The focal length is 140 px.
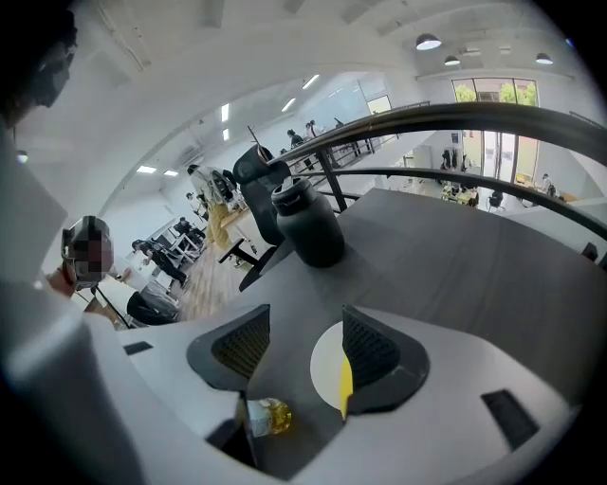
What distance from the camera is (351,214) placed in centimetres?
50.9

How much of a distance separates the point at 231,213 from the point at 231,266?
1338 millimetres

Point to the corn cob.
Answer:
(346, 385)

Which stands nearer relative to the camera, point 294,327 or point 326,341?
point 326,341

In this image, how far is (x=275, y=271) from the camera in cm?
47.8

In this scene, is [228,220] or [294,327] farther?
[228,220]

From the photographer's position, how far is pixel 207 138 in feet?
13.027

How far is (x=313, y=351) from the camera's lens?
0.801ft

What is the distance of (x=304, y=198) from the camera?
0.333 m

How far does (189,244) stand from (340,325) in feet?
18.929

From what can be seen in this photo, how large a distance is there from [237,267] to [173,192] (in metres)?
5.185

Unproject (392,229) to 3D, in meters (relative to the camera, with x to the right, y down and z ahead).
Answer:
(0.253, -0.025, 0.377)

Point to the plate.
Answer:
(326, 374)

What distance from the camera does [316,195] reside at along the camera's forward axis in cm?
35.0

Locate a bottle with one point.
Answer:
(264,417)

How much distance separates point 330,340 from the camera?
249 millimetres

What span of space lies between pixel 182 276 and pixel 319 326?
4636 mm

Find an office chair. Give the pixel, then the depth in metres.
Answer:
(253, 169), 0.785 metres

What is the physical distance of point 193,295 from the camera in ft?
8.376

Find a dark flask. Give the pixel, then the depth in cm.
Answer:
[308,223], 33.6 cm

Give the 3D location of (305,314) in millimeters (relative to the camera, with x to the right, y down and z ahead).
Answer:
(4, 183, 320)
